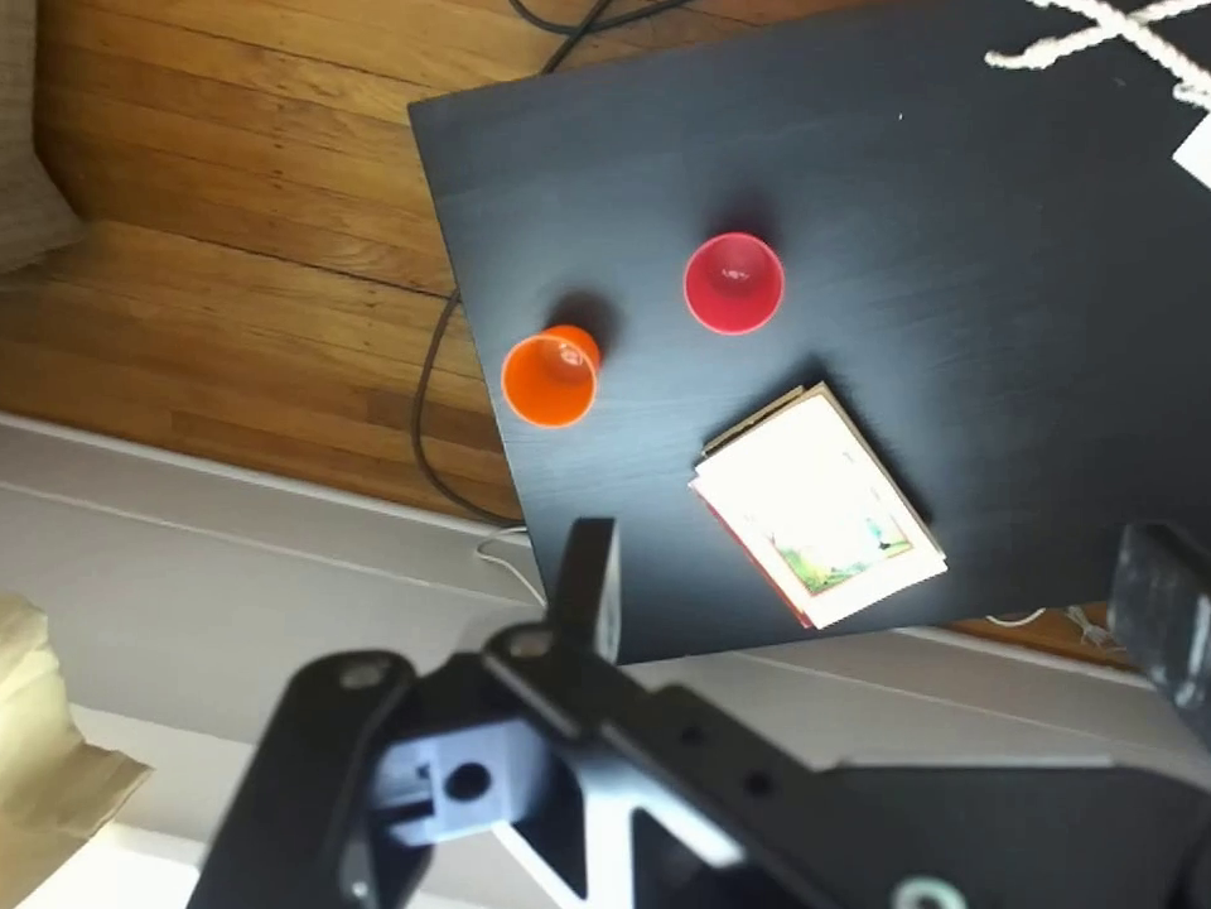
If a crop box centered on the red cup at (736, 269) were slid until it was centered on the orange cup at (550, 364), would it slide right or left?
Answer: Left.
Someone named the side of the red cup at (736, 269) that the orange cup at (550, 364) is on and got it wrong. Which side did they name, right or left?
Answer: Right.
